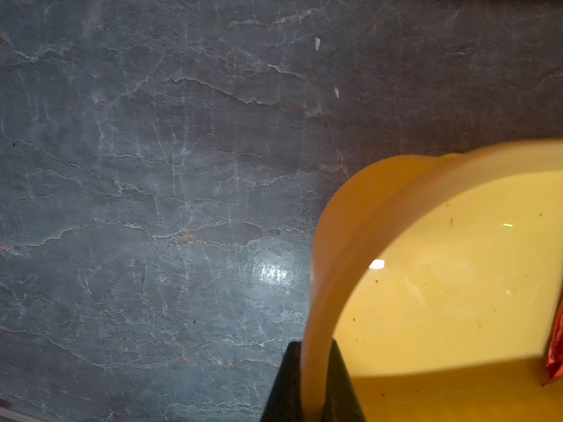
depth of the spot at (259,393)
Approx. 21.5 cm.
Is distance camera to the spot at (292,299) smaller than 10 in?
Yes.
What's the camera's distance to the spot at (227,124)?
Approx. 17.5 cm.
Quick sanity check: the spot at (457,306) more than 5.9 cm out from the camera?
Yes.
